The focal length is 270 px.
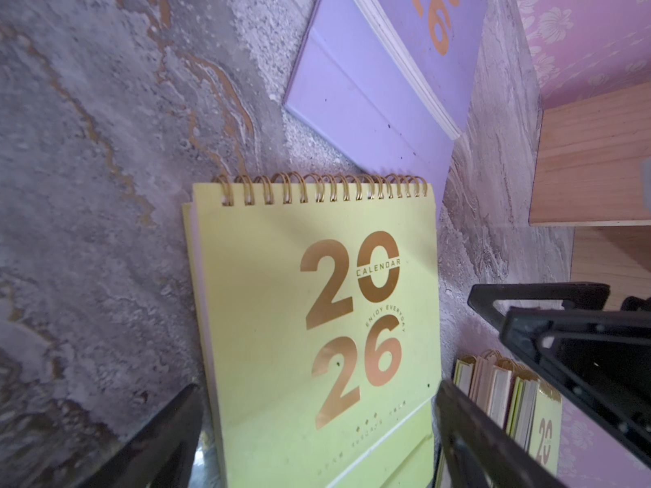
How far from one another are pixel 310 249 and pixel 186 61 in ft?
0.269

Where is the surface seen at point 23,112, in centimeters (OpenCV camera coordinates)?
(-8.3, -3.4, 7.3)

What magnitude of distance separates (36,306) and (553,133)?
599mm

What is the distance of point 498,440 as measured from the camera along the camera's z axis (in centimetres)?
6.8

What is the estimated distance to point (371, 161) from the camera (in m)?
0.167

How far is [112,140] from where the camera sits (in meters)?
0.086

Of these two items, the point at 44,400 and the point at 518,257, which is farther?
the point at 518,257

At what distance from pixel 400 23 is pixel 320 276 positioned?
0.153 metres

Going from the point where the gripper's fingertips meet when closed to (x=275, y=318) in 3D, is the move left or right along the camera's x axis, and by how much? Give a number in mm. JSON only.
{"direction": "left", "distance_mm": 19}

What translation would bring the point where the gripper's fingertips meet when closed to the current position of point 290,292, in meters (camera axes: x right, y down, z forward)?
(-0.013, -0.030, 0.019)

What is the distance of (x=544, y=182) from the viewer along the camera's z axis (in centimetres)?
41.9

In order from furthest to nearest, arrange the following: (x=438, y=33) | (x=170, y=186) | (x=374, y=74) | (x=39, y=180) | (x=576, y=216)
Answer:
(x=576, y=216) > (x=438, y=33) > (x=374, y=74) > (x=170, y=186) > (x=39, y=180)

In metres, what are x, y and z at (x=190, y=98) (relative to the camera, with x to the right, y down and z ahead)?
(-0.050, -0.051, 0.101)

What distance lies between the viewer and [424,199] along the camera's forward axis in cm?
18.1

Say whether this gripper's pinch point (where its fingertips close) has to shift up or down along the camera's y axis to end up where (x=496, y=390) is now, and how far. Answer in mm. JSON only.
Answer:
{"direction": "down", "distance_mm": 60}

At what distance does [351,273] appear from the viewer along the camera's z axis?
0.137 m

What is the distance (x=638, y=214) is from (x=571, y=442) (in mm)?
596

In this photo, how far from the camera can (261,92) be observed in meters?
0.120

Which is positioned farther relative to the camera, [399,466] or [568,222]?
[568,222]

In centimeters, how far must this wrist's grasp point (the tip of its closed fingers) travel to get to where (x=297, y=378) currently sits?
2.5

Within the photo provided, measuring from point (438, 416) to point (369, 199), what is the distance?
9.4 centimetres

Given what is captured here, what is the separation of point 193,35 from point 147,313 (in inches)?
3.81

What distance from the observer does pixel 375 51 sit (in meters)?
0.163

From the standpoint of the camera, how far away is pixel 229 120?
11.0 cm

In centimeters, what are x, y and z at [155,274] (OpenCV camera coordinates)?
(-5.9, 1.0, 9.5)

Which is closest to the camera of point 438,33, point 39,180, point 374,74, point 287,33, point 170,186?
point 39,180

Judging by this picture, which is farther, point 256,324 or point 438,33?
point 438,33
